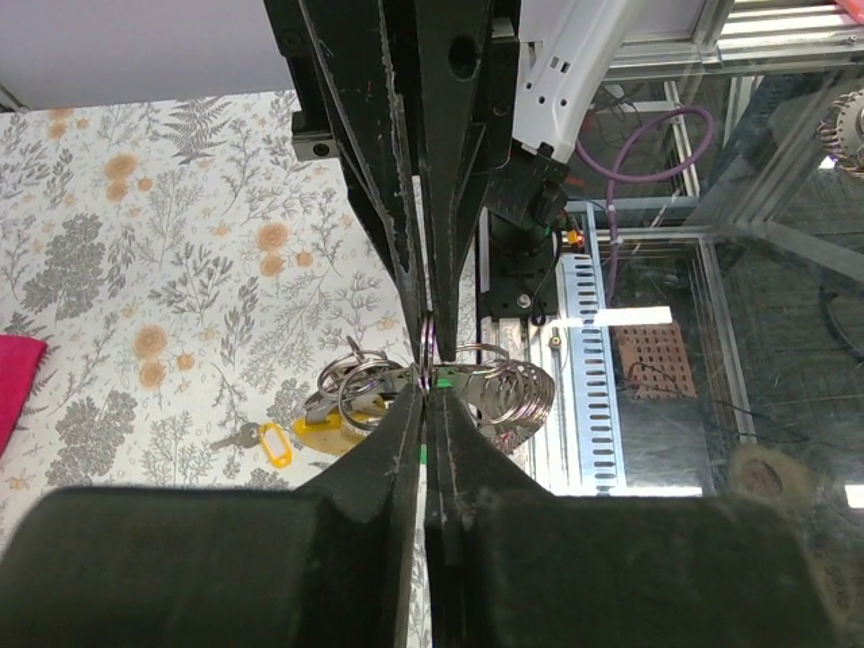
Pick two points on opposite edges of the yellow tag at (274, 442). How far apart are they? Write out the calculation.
True span ≈ 4.8 cm
Opposite edges: (265, 423), (285, 464)
Span in pixels = sqrt((285 - 265)^2 + (464 - 423)^2) = 46 px
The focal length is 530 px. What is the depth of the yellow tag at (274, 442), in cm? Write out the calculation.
Distance from the camera = focal length * true span / span in pixels = 530 * 4.8 / 46 = 55.3 cm
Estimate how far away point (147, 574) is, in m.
0.030
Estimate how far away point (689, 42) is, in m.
0.687
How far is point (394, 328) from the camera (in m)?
0.562
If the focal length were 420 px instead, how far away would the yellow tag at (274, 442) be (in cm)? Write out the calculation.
Distance from the camera = focal length * true span / span in pixels = 420 * 4.8 / 46 = 43.8 cm
